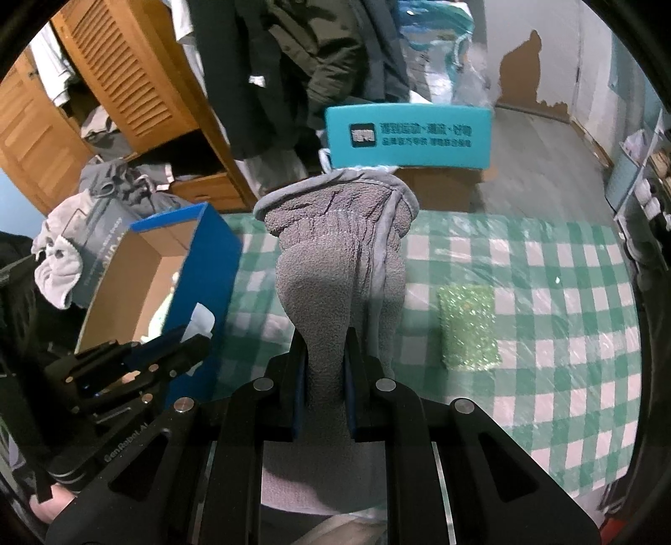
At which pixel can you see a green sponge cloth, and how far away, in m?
[468, 327], 0.272 m

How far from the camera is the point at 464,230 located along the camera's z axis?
0.318 metres

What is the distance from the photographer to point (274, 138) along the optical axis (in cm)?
58.8

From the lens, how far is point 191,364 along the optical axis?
14.7cm

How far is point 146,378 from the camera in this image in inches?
4.39

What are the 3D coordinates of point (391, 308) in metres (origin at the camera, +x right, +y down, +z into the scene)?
(0.032, 0.018, 0.119)

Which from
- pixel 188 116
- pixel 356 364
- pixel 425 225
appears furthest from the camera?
pixel 188 116

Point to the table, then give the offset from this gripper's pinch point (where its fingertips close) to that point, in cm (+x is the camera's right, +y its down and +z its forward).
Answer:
[545, 293], offset (29.5, -0.6, 12.4)

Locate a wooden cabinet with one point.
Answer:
[125,84]

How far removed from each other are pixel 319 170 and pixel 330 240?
0.837 m

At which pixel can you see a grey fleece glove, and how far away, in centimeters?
(335, 260), 10.9 centimeters

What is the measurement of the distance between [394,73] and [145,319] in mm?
678

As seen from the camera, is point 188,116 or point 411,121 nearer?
point 411,121

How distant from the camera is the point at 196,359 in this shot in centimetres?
15.3

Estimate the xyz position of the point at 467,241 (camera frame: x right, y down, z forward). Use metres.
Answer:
(0.195, -0.041, 0.314)

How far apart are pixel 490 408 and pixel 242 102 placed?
2.399 feet

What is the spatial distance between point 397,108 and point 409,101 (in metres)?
0.038

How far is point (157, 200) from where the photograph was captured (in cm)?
90.1

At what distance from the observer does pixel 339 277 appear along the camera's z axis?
10.6 cm

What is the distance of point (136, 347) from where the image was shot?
13.9cm

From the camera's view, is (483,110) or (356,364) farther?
(483,110)
